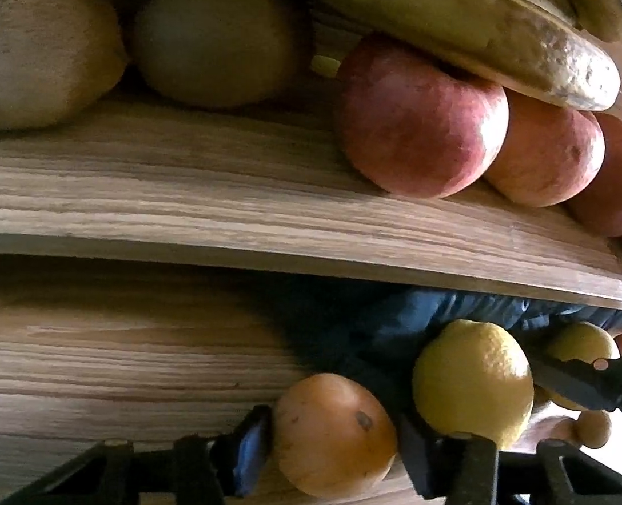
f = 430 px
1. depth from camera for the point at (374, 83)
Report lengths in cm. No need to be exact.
Somewhere near 12 centimetres.
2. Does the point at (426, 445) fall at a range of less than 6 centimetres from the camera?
No.
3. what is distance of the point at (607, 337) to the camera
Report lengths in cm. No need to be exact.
Looks like 20 centimetres.
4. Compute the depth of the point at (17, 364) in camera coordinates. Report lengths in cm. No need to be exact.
Close to 13 centimetres.
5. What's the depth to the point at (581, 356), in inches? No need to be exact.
Around 8 inches.
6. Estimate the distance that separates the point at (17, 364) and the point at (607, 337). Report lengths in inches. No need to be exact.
About 12 inches apart.
